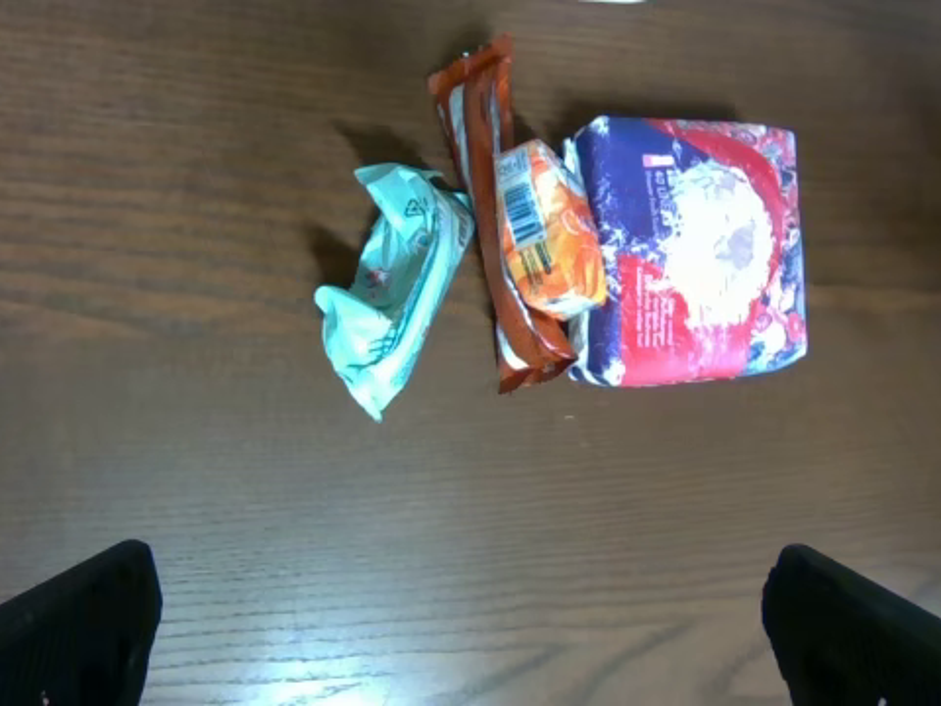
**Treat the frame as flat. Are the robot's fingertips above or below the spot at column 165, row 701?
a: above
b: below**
a

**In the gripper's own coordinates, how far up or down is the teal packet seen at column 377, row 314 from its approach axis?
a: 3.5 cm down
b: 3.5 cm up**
a

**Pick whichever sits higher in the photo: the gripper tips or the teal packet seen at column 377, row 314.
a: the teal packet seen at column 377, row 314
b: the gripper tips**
a

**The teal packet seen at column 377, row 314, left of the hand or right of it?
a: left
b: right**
a

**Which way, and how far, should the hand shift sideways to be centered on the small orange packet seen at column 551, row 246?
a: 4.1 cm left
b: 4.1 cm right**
b

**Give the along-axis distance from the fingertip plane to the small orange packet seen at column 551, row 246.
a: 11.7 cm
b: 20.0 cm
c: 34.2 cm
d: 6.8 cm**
b

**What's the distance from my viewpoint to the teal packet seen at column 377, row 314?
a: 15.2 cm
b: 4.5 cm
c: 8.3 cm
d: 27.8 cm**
d

